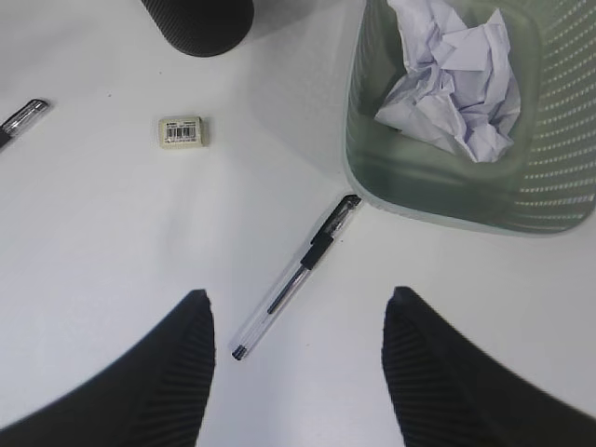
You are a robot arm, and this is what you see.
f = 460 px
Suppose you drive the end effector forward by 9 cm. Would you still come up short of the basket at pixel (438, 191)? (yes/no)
Yes.
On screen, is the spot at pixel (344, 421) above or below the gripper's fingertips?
Below.
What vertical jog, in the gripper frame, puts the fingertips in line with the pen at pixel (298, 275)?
Down 11.9 cm.
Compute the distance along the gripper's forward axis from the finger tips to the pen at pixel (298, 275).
19.6 cm.
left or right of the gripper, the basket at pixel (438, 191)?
Right.
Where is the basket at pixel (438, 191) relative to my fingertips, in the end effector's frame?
Right 11.3 cm, down 6.1 cm, forward 22.0 cm.
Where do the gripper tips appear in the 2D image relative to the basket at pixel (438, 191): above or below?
Below.
